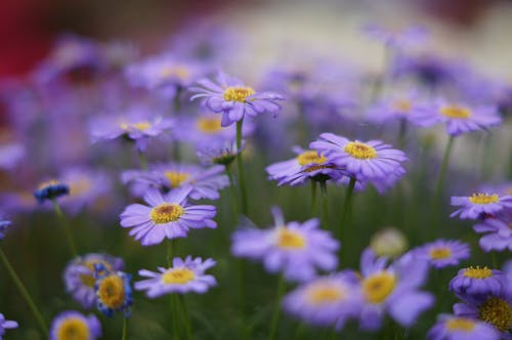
Find the depth of the yellow disc floret at x=166, y=213. Approximately 0.235 m.
Find the depth of the yellow flower center at x=324, y=294. Approximately 0.185 m.
Find the depth of the purple flower at x=288, y=248. Approximately 0.194 m.
Find the depth of the green stem at x=241, y=169. Approximately 0.250 m.
